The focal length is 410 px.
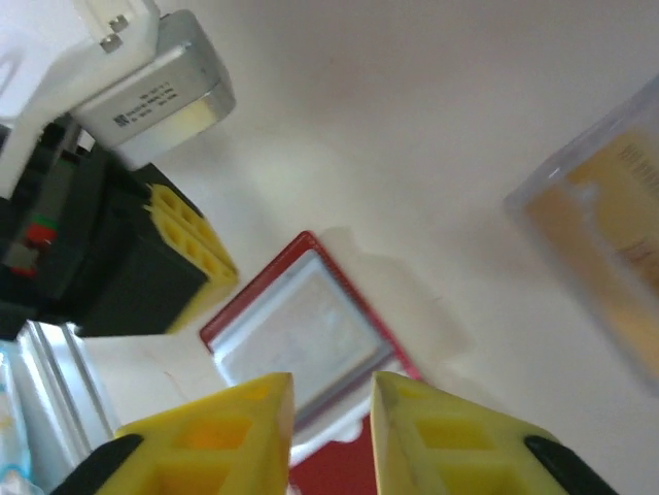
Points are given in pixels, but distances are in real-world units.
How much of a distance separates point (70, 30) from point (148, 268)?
11.28 inches

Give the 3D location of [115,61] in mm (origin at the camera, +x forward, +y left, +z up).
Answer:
(108, 57, 50)

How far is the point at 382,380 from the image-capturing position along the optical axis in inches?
3.33

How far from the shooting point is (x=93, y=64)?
112 mm

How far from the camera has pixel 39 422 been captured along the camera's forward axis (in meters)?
0.330

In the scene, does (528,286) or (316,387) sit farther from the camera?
(316,387)

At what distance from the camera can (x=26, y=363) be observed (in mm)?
341

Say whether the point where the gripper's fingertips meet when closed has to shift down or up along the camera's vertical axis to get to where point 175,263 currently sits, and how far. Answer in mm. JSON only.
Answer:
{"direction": "up", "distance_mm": 27}

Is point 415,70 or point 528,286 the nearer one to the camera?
point 528,286

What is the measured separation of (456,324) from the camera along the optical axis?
200 mm

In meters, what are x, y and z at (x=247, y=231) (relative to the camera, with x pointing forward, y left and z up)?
(0.252, 0.050, 0.010)

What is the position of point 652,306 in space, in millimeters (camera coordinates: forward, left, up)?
(165, -134, -24)

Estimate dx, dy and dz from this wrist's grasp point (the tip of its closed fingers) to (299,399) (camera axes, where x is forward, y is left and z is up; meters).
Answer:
(0.129, 0.017, -0.050)

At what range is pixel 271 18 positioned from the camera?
0.810 ft

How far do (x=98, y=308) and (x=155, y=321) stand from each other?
0.024m

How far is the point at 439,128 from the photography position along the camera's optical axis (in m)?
0.205

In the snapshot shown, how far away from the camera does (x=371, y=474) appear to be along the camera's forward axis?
0.210m

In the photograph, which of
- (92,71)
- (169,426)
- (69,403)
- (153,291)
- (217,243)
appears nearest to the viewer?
(169,426)

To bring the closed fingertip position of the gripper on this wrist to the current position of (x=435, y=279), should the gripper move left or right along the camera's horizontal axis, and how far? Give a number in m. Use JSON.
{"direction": "right", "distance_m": 0.053}

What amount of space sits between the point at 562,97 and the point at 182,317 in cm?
19.7

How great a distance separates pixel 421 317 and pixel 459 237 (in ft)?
0.146

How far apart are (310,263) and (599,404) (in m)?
0.150

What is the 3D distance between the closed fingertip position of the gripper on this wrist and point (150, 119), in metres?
0.093

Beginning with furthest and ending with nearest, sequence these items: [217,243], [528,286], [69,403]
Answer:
[69,403]
[217,243]
[528,286]

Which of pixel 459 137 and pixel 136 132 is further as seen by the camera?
pixel 459 137

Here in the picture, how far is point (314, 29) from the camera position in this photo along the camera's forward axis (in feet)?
0.769

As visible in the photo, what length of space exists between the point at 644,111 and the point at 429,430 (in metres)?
0.175
